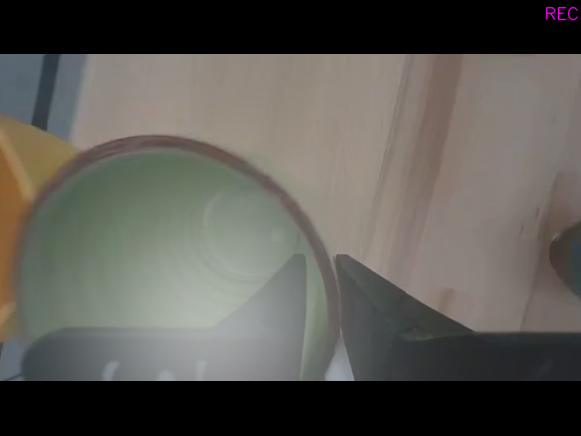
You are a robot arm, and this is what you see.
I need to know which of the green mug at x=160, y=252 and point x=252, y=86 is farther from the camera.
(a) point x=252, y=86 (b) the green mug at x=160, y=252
(a)
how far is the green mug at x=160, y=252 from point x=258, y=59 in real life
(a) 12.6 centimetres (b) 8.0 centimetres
(a)
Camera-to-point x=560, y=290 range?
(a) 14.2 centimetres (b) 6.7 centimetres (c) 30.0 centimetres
(c)
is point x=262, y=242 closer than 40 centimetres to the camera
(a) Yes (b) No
(a)
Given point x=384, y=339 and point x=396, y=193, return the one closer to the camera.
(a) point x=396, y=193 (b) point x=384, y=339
(b)
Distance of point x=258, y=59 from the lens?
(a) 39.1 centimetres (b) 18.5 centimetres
(b)
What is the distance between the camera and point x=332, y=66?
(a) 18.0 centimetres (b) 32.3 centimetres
(a)
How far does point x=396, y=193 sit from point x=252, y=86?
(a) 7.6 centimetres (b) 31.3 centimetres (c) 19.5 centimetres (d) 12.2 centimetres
(c)
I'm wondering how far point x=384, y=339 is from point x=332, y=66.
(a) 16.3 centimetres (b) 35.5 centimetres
(a)
